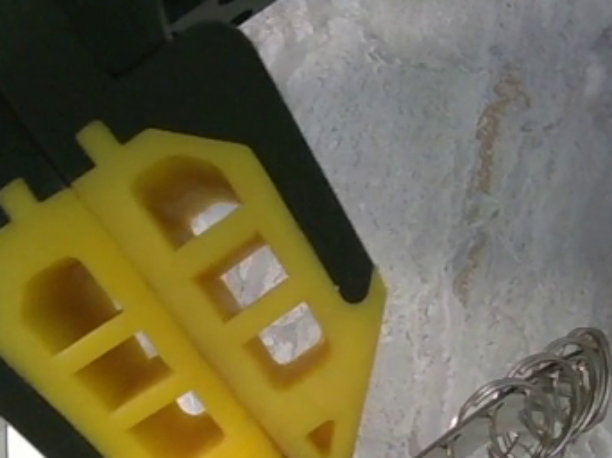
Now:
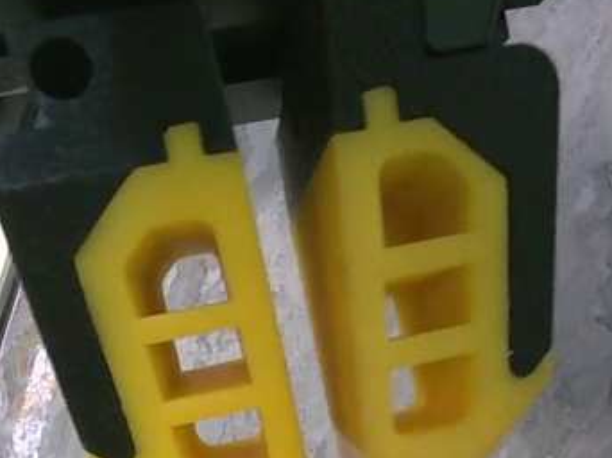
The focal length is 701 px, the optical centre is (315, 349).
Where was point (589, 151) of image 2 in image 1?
[582, 25]
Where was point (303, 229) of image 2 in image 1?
moved
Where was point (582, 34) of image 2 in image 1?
out of view
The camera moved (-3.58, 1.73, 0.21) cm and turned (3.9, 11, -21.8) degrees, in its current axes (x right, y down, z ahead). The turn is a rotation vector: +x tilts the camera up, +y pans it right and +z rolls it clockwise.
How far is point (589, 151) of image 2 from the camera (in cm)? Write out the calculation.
In image 1: (582, 25)
Lens distortion: small
Without the rotation = (582, 25) rotated by (-3.9, -11, 21.8) degrees = (517, 185)
Disparity in x = 517 - 589 = -72 px
Pixels from centre = 517 - 315 = 202 px
Depth = (focal length * move right - pixels from centre * move ahead) / disparity = (701 * (-3.58) - 202 * 0.21) / (-72) = (-2509.58 - 42.42) / (-72) = -2552 / (-72) = 35.4 cm
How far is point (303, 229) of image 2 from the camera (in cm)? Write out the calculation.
In image 1: it moved, so can't triangulate
Depth by eye: about 10.7 cm
